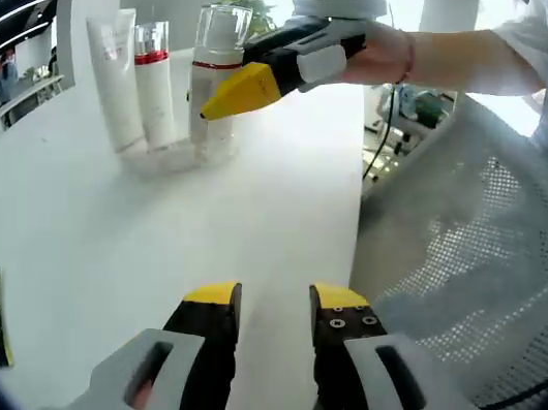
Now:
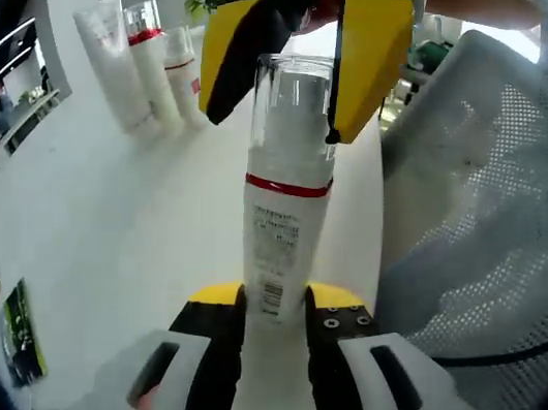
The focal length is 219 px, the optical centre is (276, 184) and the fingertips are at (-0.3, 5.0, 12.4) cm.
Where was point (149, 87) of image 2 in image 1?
[146, 110]
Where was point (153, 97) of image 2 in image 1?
[148, 121]
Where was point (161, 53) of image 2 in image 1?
[164, 77]
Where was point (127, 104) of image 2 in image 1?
[121, 124]
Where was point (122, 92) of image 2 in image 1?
[118, 111]
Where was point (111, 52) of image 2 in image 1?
[115, 68]
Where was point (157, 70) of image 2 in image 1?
[157, 95]
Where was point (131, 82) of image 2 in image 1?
[129, 102]
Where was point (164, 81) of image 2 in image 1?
[162, 107]
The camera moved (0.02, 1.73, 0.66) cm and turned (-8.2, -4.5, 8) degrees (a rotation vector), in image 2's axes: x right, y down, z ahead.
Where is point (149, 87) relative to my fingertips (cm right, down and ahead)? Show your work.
Match in image 1: (146, 110)
Lens distortion: too large to triangulate
Depth ≈ 20.2 cm
Right of the camera ≈ -14.6 cm
Down from the camera ≈ -11.2 cm
From the fingertips = (right, down, depth) - fingertips = (-14.6, -11.2, 20.2) - (-0.3, 5.0, 12.4) = (-14.3, -16.2, 7.8) cm
If I closed now, would that point be between the fingertips? no
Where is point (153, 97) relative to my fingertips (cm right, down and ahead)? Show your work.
Match in image 1: (148, 121)
Lens distortion: too large to triangulate
Depth ≈ 21.3 cm
Right of the camera ≈ -14.5 cm
Down from the camera ≈ -10.3 cm
From the fingertips = (right, down, depth) - fingertips = (-14.5, -10.3, 21.3) - (-0.3, 5.0, 12.4) = (-14.2, -15.3, 8.9) cm
If I closed now, would that point be between the fingertips? no
